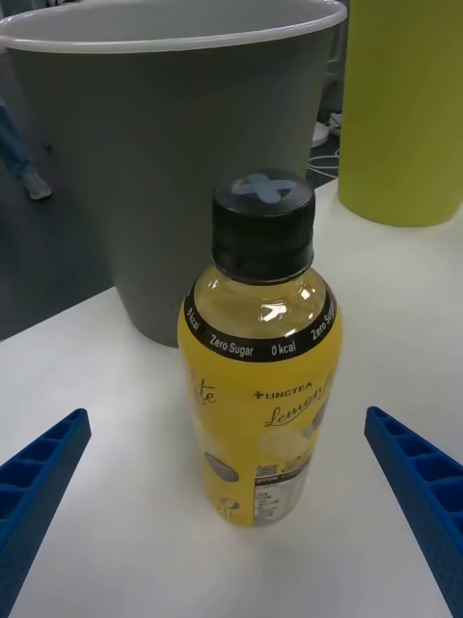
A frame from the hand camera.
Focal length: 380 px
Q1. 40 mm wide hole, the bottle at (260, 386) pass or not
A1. no

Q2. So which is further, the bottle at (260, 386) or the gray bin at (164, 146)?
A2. the gray bin

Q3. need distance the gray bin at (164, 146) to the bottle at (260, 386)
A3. 5.4 in

